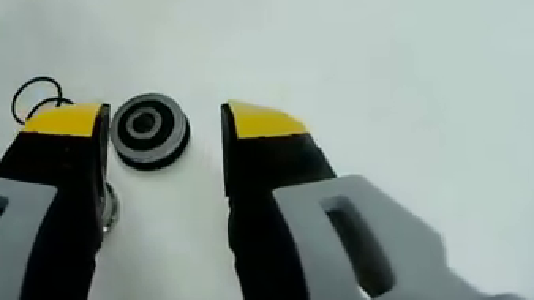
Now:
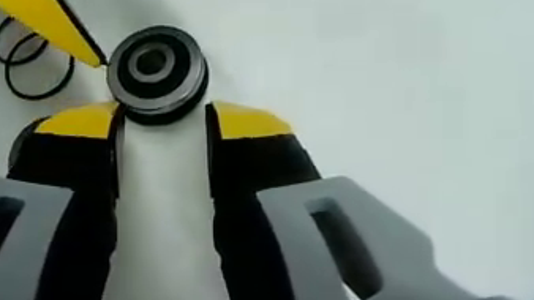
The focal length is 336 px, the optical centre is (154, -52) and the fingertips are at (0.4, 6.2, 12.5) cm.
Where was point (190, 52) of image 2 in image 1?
[174, 115]
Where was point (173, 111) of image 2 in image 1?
[163, 159]
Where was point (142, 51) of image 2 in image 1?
[137, 114]
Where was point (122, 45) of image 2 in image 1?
[120, 110]
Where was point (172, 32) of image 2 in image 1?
[160, 98]
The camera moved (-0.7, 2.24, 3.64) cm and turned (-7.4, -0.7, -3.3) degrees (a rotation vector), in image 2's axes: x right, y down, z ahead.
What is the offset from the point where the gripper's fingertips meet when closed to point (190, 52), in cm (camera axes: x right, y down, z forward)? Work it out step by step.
Same point in image 1: (174, 115)
Lens distortion: significant, but it mostly cancels in the depth
With the camera's turn undone = (174, 115) rotated by (7.4, 0.7, 3.3) degrees = (169, 65)
Shift in x = 169 - 190 = -21 px
Pixels from centre = 169 - 154 = 15 px
Depth = (focal length · move right - pixels from centre · move ahead) / shift = (336 · (-0.7) - 15 · 3.64) / (-21) = (-235.2 - 54.6) / (-21) = -289.8 / (-21) = 13.8 cm
Right of the camera ≈ 1.5 cm
Down from the camera ≈ 4.5 cm
From the fingertips = (right, down, depth) - fingertips = (1.5, 4.5, 13.8) - (0.4, 6.2, 12.5) = (1.1, -1.7, 1.3) cm
Between the fingers? maybe
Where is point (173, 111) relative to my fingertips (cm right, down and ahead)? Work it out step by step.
Same point in image 1: (163, 159)
Lens distortion: too large to triangulate
Estimated depth ≈ 12.1 cm
Right of the camera ≈ 0.7 cm
Down from the camera ≈ 6.4 cm
From the fingertips = (right, down, depth) - fingertips = (0.7, 6.4, 12.1) - (0.4, 6.2, 12.5) = (0.3, 0.2, -0.4) cm
Between the fingers? yes
